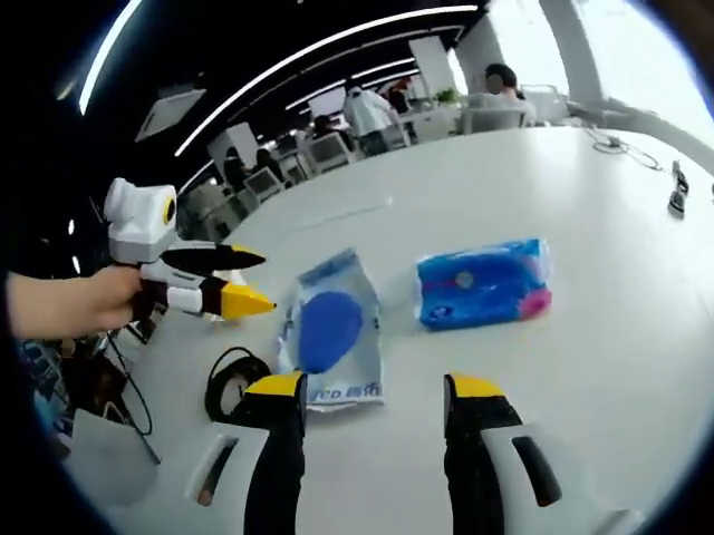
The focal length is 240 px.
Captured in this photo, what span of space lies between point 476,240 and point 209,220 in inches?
204.03

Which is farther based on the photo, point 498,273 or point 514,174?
point 514,174

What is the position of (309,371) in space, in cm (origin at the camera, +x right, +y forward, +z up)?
(-6.3, 21.9, -10.2)

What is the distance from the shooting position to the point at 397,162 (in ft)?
2.48

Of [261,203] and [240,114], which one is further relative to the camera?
[240,114]

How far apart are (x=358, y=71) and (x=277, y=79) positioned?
1.77 m

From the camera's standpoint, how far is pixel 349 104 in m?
2.23

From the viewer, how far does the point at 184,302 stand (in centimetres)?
14.5

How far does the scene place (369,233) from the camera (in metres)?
0.41

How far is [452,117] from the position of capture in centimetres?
250.1

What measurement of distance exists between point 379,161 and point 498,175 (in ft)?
1.81

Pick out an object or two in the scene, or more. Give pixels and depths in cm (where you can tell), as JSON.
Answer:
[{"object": "blue tissue pack", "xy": [482, 282], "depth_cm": 21.9}, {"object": "black cable coil", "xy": [231, 373]}]

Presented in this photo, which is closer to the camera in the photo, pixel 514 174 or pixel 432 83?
pixel 514 174

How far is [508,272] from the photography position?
0.21m

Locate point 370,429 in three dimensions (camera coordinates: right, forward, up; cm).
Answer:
(0.0, 15.9, -12.7)

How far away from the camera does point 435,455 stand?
0.414 feet

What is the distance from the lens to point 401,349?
0.21 m

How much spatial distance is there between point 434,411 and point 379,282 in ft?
0.58
